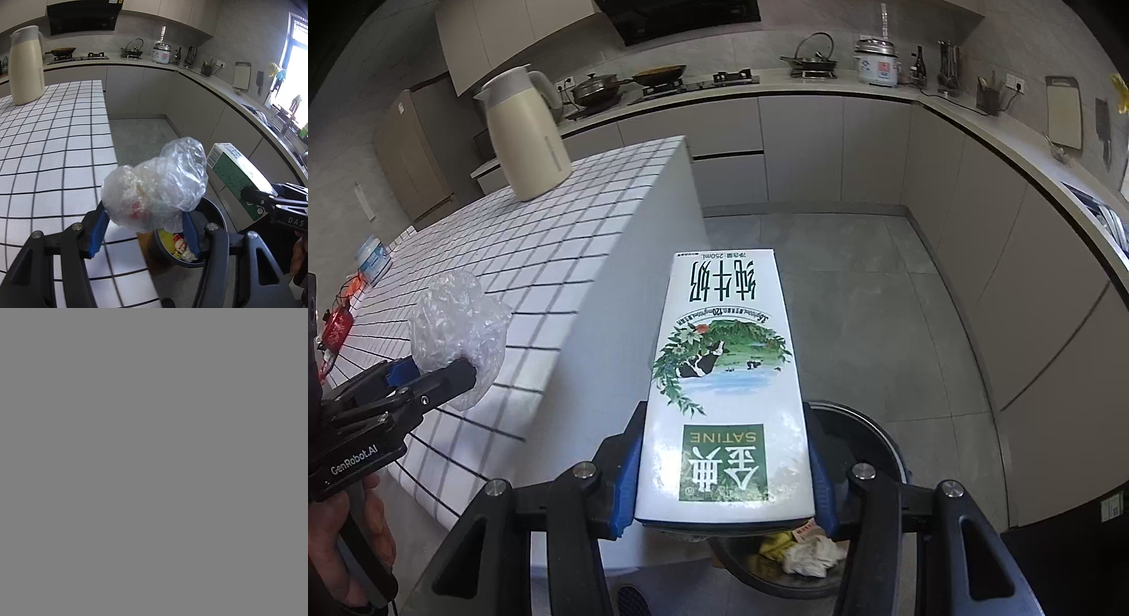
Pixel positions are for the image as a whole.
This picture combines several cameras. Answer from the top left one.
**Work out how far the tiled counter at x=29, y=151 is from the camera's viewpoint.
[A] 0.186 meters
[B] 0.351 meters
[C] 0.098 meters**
[A] 0.186 meters

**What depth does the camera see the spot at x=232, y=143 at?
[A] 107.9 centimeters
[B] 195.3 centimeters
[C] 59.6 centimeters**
[A] 107.9 centimeters

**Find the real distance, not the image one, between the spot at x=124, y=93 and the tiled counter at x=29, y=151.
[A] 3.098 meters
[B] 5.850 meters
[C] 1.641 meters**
[C] 1.641 meters

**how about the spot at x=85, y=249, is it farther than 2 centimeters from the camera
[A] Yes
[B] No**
[A] Yes

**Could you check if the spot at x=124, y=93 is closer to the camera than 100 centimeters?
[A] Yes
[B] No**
[B] No

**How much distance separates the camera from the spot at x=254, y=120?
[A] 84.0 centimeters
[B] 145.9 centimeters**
[A] 84.0 centimeters

